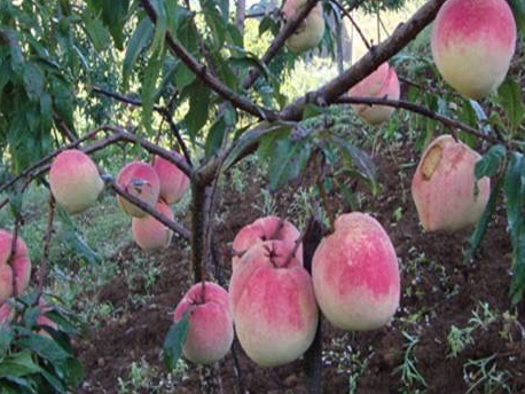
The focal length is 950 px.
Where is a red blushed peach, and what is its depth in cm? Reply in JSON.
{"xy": [357, 274], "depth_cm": 74.4}
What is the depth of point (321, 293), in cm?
75.9
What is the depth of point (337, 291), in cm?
74.5
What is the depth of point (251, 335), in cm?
76.0
